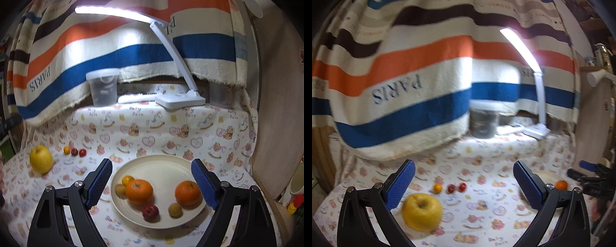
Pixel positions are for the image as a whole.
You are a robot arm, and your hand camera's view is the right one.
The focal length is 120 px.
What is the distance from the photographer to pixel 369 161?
271 mm

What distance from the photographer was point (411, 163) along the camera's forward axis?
100 millimetres

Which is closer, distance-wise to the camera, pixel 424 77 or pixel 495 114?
pixel 424 77

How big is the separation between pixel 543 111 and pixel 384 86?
1.660 ft

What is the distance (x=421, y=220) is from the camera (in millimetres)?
143

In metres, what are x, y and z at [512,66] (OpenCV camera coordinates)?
(0.163, -0.198, 0.321)

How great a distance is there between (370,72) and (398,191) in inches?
10.20

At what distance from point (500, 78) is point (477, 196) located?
1.199 ft

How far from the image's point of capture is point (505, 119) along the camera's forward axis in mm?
441

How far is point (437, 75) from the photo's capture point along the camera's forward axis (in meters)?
0.239

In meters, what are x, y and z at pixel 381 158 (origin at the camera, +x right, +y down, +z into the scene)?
(-0.199, 0.077, 0.224)

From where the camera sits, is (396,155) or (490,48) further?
(490,48)

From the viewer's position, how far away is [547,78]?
0.310 meters

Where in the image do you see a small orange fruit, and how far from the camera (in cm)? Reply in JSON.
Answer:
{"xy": [438, 188], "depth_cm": 28.4}

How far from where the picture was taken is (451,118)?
0.860ft

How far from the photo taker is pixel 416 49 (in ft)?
0.710

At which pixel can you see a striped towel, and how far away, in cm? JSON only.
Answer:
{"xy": [407, 106], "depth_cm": 23.8}

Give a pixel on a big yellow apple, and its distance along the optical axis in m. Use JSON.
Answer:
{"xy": [422, 212], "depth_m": 0.155}

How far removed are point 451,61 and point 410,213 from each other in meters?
0.319

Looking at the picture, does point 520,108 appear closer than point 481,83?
No
